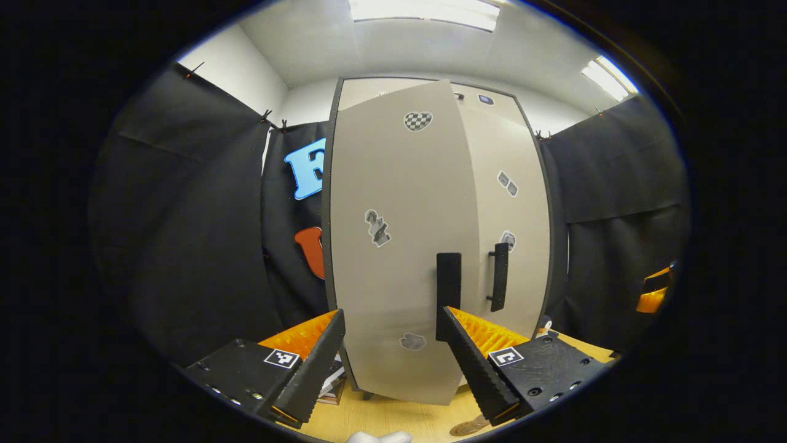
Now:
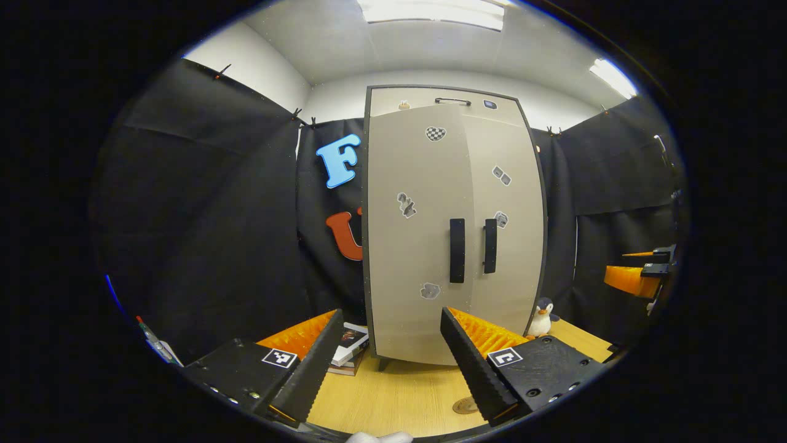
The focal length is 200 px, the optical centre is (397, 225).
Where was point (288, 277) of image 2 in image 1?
[256, 299]
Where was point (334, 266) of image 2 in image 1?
[305, 286]
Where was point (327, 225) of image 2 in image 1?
[296, 241]
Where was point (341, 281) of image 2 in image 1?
[315, 302]
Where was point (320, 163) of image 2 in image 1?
[288, 171]
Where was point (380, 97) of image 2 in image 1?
[352, 88]
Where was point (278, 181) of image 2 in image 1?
[241, 191]
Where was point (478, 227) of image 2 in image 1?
[478, 254]
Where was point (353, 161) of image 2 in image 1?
[324, 168]
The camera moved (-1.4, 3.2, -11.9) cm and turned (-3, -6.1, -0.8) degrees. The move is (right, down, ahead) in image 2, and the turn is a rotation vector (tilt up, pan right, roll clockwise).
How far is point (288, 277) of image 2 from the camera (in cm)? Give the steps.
In image 1: (256, 299)
Lens distortion: too large to triangulate
Depth by eye ~ 89.6 cm
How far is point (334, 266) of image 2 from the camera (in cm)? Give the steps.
In image 1: (305, 286)
Lens distortion: too large to triangulate
Depth by eye ~ 110.3 cm
